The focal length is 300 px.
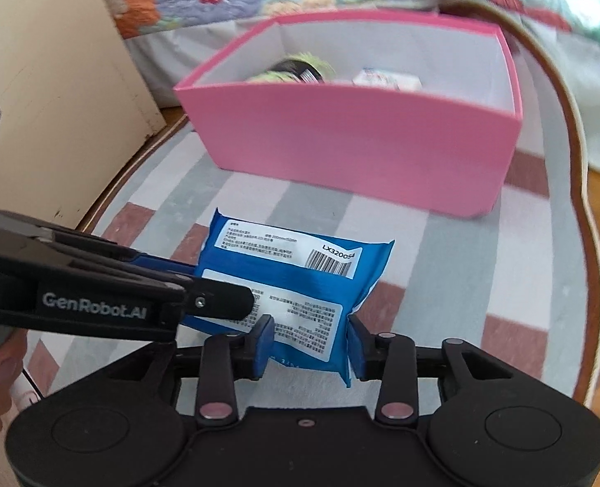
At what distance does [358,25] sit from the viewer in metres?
0.298

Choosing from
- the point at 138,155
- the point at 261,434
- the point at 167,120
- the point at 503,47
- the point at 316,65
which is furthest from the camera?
the point at 167,120

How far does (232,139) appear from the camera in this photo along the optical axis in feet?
0.896

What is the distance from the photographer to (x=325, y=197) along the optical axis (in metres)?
0.273

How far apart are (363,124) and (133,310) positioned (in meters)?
0.180

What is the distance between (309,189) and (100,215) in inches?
10.95

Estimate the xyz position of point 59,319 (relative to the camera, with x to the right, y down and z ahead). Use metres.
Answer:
(-0.068, 0.021, 0.065)

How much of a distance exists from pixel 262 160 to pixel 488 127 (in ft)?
0.657

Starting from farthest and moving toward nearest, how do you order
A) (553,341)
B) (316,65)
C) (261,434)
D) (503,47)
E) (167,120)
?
(167,120), (316,65), (503,47), (553,341), (261,434)

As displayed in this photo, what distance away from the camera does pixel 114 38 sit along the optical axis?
30.0 cm

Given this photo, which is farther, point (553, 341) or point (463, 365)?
point (553, 341)

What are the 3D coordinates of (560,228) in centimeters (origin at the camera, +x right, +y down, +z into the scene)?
(23.6, -1.5, 20.4)

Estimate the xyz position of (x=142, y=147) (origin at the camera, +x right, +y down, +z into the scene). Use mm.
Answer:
(-247, -151, 419)

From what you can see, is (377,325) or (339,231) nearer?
(377,325)

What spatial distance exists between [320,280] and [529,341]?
0.534ft

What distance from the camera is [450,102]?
0.151m

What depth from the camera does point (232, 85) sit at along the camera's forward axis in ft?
0.699

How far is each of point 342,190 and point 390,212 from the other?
0.048 meters

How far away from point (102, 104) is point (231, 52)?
0.201 meters

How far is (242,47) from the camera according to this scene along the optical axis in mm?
300

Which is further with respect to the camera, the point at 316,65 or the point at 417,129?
the point at 316,65

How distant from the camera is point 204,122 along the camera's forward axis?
26.9cm

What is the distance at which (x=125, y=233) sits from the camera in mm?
308
